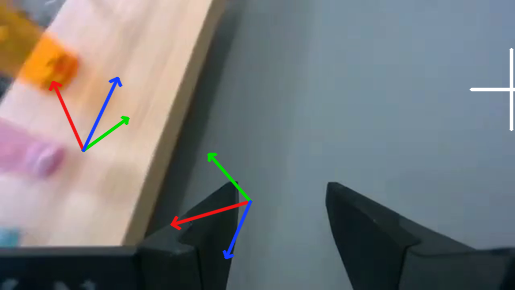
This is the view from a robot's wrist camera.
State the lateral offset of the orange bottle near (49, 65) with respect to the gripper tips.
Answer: 165 millimeters left
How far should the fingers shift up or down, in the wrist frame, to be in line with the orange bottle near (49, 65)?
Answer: 47 millimeters up
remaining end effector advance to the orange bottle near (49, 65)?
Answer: 101 millimeters
